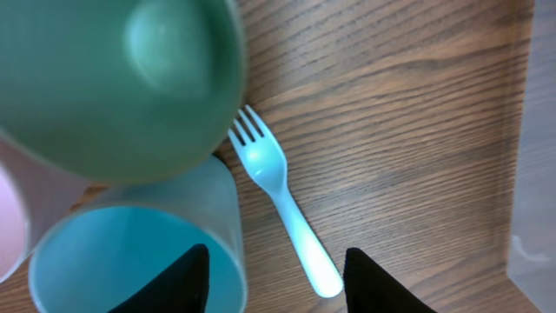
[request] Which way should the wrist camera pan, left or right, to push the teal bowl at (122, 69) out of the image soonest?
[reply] right
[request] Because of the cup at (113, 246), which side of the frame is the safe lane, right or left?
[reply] right
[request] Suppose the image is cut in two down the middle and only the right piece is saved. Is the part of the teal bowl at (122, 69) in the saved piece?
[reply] no
